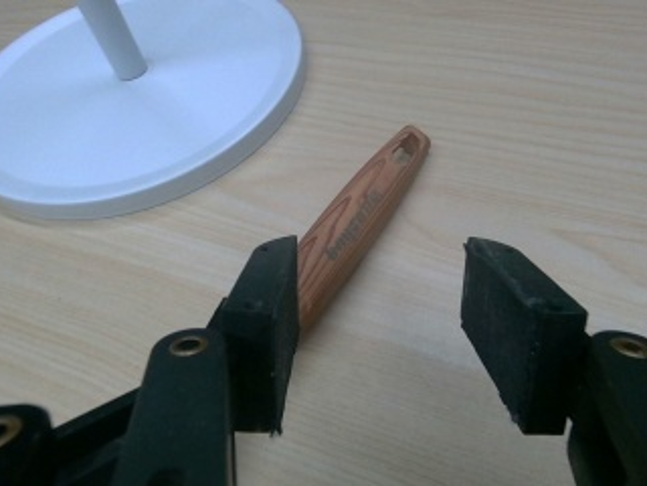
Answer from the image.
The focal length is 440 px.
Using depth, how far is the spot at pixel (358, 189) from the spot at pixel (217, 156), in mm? Estimated: 77 millimeters.
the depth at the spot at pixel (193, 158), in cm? The depth is 22 centimeters.
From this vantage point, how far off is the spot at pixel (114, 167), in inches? It's roughly 9 inches from the lens.
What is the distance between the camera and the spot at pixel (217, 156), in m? I'd estimate 0.22 meters.
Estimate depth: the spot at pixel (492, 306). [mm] Somewhere near 85 millimeters.
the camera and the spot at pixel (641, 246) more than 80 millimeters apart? Yes
